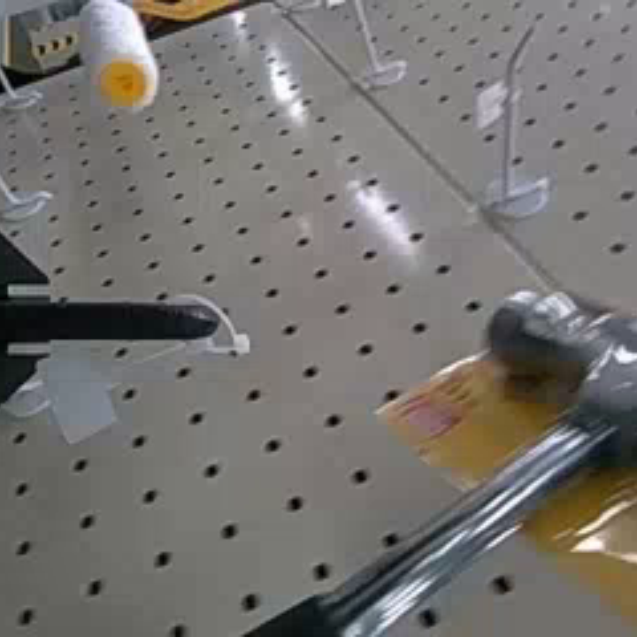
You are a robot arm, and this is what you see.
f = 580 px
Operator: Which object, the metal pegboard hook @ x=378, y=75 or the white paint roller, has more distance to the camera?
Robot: The metal pegboard hook is further.
